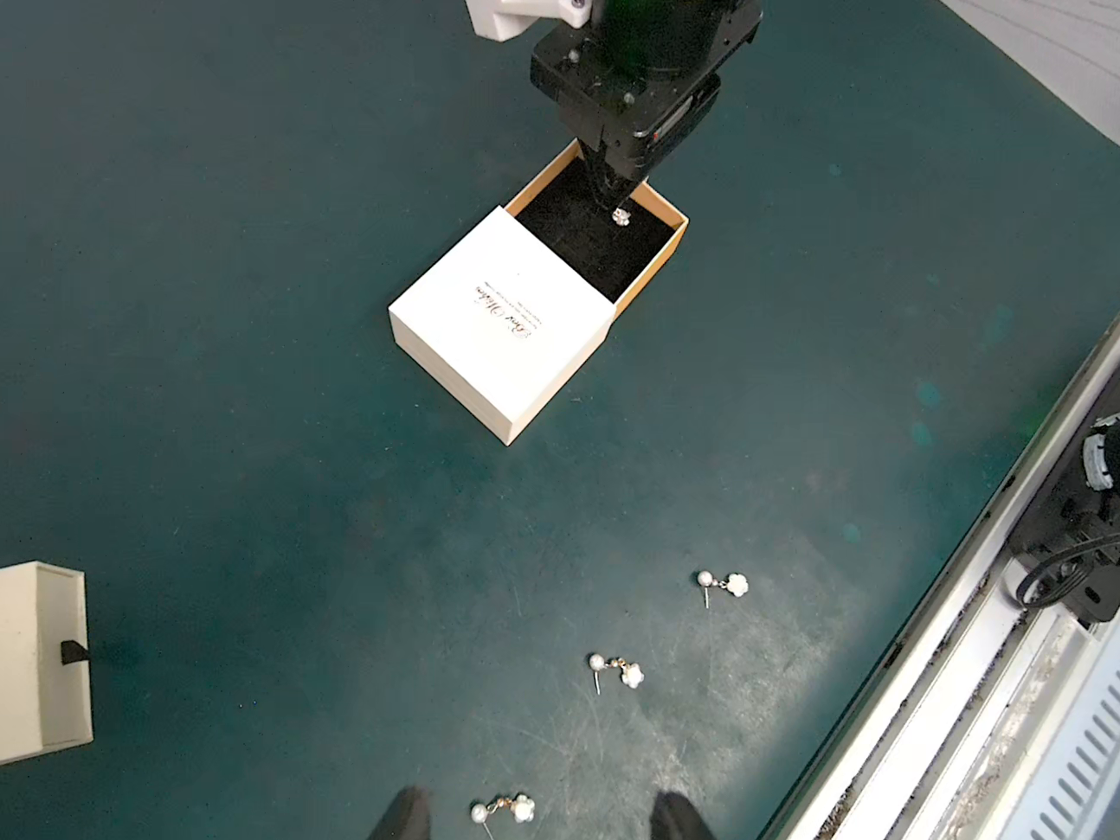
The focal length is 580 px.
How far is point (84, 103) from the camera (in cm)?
36.5
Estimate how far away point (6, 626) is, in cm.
25.6
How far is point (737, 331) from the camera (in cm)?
37.8
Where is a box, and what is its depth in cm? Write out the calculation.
Position in the image: (503, 318)
Endpoints: (479, 224), (604, 338)
Span in the image = sqrt((604 - 479)^2 + (338 - 224)^2) = 169 px
Real span: about 9.5 cm
Distance from the camera = focal length * real span / span in the image = 580 * 9.5 / 169 = 32.6 cm
